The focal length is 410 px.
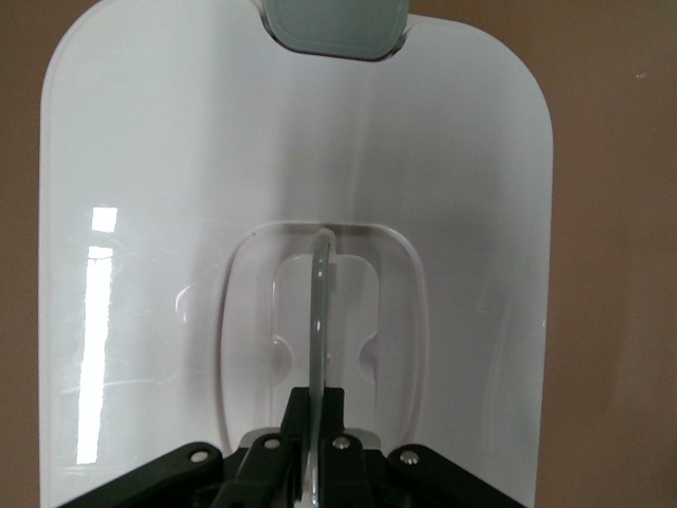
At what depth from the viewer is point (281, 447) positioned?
0.116 m

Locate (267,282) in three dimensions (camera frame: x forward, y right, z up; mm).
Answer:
(192, -35, -11)

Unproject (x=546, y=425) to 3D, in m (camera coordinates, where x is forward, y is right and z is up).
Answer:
(0.392, 0.197, -0.161)

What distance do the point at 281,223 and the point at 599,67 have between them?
37.2 centimetres

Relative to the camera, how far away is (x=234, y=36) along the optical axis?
180 millimetres

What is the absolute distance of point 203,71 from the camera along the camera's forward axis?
17.9cm

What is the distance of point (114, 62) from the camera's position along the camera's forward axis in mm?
171

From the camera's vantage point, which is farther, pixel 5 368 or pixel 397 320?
pixel 5 368

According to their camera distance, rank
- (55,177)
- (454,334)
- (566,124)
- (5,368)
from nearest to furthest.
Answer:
(55,177) → (454,334) → (5,368) → (566,124)

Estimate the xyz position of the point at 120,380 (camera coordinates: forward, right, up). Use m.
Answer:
(0.176, -0.096, -0.053)

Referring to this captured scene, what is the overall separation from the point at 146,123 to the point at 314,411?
0.140 m

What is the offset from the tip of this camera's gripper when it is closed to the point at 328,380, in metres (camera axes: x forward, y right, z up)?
(0.031, 0.004, 0.004)

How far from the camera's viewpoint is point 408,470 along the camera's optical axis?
10.4 centimetres

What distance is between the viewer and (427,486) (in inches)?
3.86

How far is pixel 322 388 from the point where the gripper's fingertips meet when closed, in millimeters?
10

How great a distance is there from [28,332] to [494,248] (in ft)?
1.089

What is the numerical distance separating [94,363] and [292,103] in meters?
0.143

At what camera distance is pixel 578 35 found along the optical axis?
379 mm

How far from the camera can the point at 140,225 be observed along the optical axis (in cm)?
18.0

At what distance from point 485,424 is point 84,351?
7.42 inches

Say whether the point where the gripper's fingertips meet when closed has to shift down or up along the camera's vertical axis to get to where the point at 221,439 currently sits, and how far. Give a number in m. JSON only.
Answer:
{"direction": "down", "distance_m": 0.021}

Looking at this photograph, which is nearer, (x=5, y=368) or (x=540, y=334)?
(x=540, y=334)

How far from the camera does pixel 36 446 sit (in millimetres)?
309

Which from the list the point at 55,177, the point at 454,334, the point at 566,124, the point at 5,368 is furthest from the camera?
the point at 566,124

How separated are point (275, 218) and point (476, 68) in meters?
0.120

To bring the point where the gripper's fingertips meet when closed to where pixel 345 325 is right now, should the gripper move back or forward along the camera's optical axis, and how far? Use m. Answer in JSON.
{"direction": "forward", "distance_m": 0.033}

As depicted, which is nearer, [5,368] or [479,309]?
[479,309]
